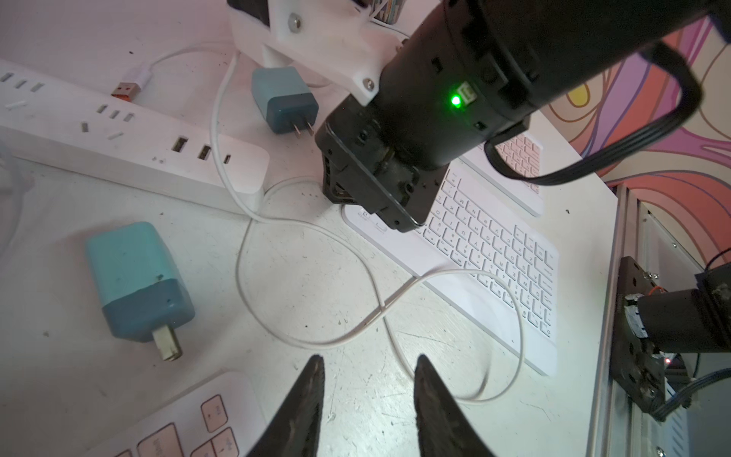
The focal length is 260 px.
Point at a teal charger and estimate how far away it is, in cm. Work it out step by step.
Location: (143, 294)
Opposite edges: (119, 228), (165, 359)
Size in pixels = sqrt((165 - 119)**2 + (359 - 228)**2) = 139 px
Physical size ~ 6.1 cm
Depth = focal length * physical size / size in pixels = 260 * 6.1 / 139 = 11.4 cm
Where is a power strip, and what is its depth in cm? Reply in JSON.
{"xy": [67, 127], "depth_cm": 13.7}
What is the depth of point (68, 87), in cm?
14.6
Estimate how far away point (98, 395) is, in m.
0.123
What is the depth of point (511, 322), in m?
0.244
